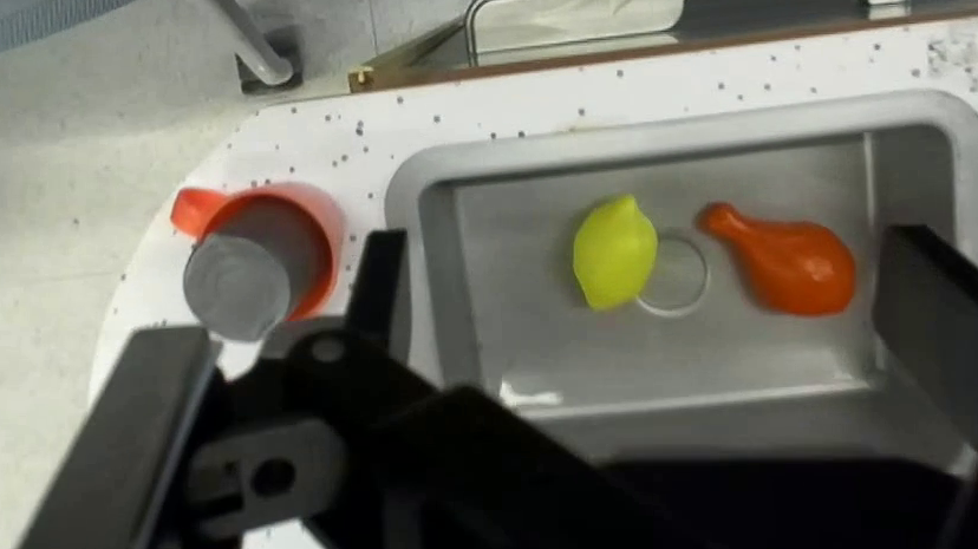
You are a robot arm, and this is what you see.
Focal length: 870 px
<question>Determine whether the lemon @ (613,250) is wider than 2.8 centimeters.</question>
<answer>Yes</answer>
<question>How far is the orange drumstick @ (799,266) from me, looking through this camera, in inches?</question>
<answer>~15.7 inches</answer>
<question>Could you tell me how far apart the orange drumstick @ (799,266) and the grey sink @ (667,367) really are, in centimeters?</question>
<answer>~8.9 centimeters</answer>
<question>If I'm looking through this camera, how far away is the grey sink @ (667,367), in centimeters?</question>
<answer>~44.2 centimeters</answer>
